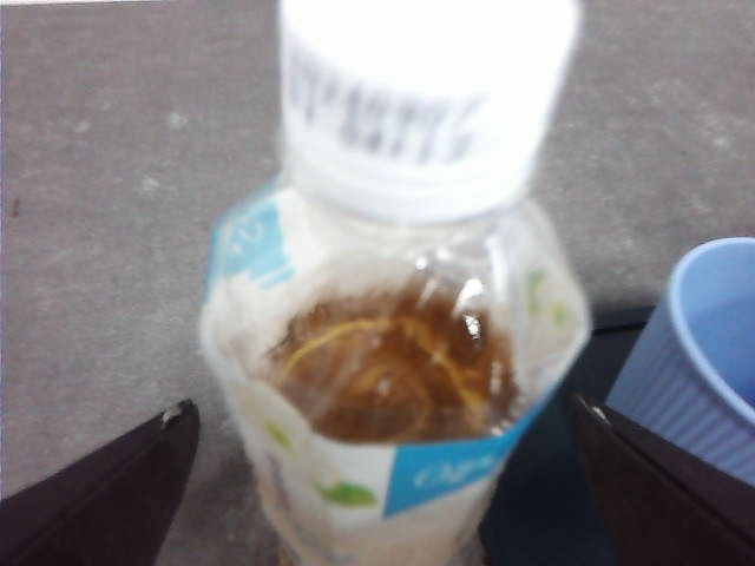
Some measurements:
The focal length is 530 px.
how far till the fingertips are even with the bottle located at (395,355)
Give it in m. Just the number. 0.022
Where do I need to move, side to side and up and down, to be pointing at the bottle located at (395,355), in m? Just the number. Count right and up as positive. (+0.001, +0.003)
